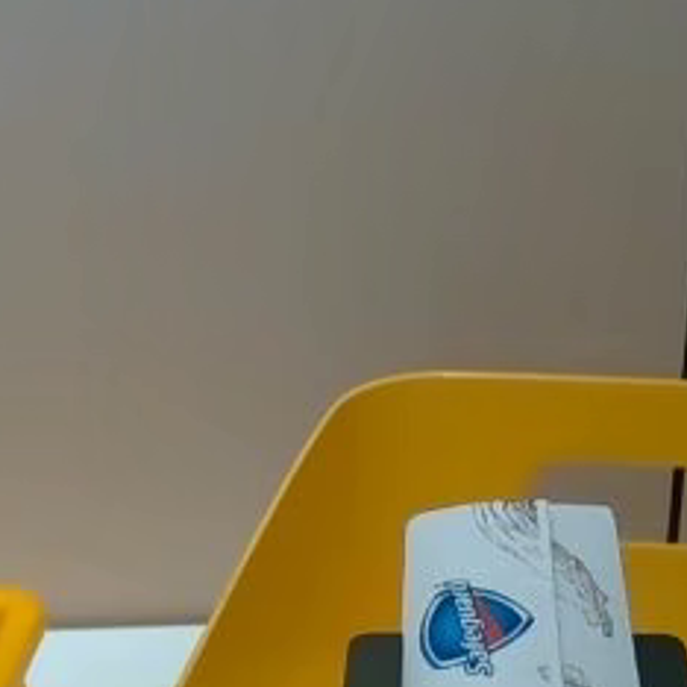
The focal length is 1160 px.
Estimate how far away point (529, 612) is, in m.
0.16
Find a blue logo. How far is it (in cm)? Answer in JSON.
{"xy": [474, 623], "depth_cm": 16.0}
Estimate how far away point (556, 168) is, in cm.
38.3
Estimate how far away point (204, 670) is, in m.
0.25
